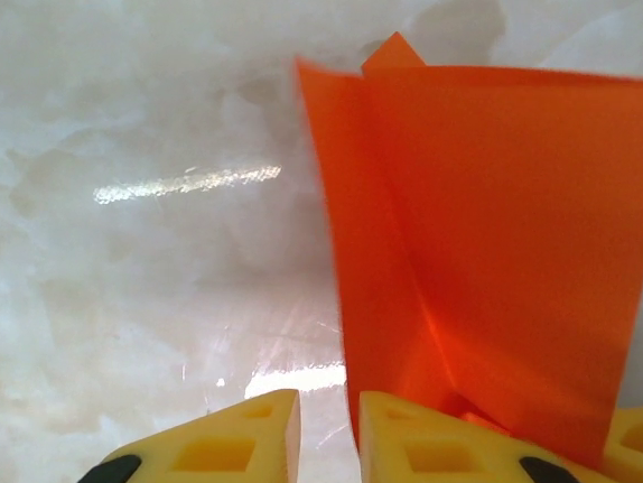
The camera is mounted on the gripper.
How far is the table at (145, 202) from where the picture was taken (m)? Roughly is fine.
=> approx. 0.13 m
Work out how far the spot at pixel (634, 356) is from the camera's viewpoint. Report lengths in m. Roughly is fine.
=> approx. 0.14 m
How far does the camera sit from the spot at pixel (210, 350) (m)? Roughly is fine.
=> approx. 0.14 m
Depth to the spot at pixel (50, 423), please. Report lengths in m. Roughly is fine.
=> approx. 0.15 m
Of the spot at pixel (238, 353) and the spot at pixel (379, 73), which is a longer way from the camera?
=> the spot at pixel (238, 353)
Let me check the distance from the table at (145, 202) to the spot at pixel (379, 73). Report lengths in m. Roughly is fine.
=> approx. 0.08 m
